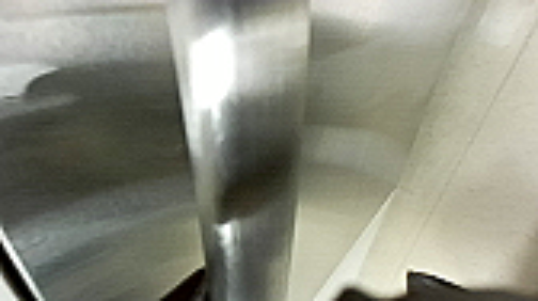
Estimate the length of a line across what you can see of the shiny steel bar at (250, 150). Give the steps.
Physical span ≈ 3.6 cm
Edges: (190, 150), (296, 150)
Apparent span = 296 − 190 = 106 px
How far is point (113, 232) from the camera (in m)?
0.134
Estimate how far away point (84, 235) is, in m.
0.123
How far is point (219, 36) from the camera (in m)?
0.073
